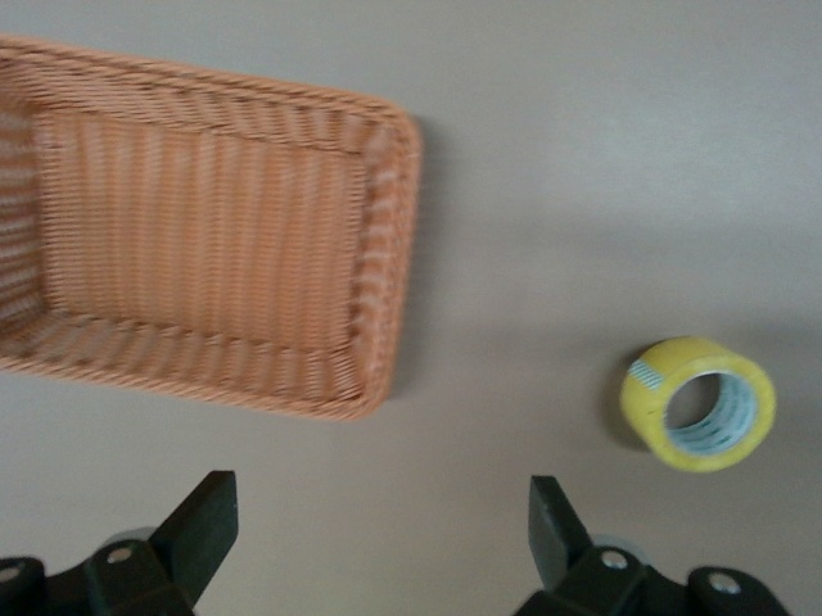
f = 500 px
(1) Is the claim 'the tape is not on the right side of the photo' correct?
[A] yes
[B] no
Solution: [B] no
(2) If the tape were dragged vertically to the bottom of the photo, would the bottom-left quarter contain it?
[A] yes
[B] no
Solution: [B] no
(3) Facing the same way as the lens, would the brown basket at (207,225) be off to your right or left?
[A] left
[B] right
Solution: [A] left
